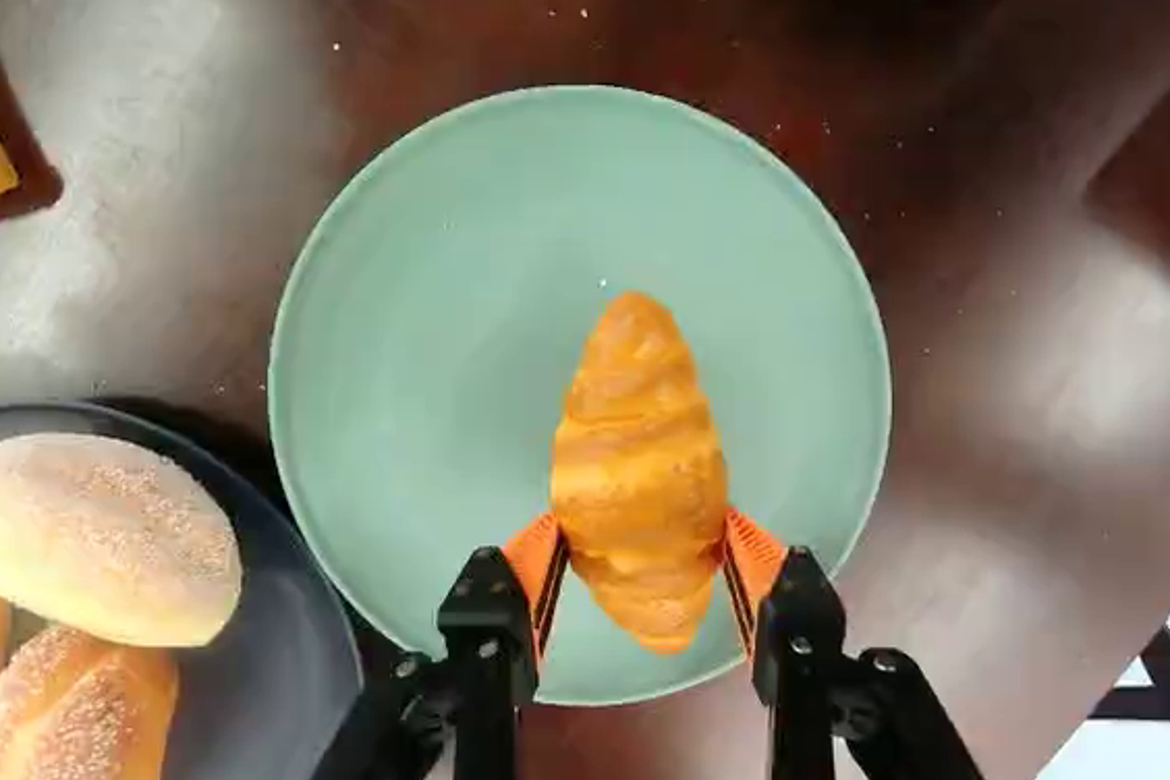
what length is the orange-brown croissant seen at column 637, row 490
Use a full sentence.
The longest measurement of the orange-brown croissant seen at column 637, row 490 is around 0.125 m.
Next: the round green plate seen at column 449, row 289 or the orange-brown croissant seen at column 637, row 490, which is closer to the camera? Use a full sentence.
Of the round green plate seen at column 449, row 289 and the orange-brown croissant seen at column 637, row 490, the shallower in depth is the orange-brown croissant.
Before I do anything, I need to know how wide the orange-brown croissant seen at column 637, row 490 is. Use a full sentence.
A gripper closing on the orange-brown croissant seen at column 637, row 490 needs an opening of about 0.059 m.
